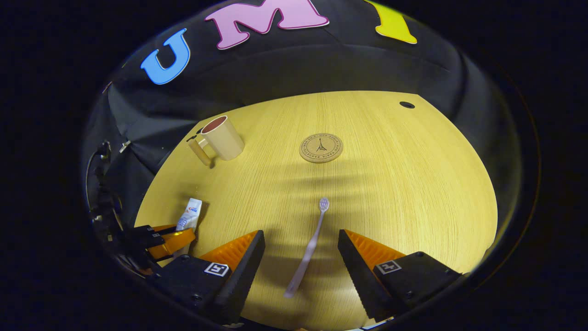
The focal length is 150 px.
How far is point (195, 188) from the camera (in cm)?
30.9
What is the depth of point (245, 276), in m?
0.075
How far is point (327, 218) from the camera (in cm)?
19.9
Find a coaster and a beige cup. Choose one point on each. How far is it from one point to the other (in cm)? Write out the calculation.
Coaster: at (321, 146), depth ≈ 29.9 cm
Beige cup: at (219, 134), depth ≈ 29.4 cm
Gap across the image ≈ 22.9 cm
Depth gap = 29.9 - 29.4 = 0.5 cm
Total distance = √(gap across the image² + depth gap²) = √(22.9² + 0.5²) = 22.9 cm
